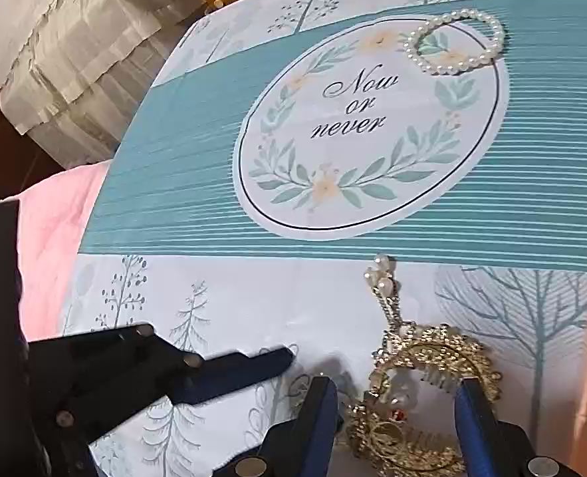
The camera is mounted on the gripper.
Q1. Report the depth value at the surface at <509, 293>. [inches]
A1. ~6.3 inches

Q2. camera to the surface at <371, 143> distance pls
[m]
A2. ~0.244 meters

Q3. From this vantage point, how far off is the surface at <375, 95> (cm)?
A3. ~26.2 centimeters

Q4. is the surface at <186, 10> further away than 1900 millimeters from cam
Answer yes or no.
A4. no

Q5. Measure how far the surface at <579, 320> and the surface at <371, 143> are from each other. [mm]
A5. ~158 millimeters

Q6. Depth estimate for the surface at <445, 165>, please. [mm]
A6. ~208 millimeters

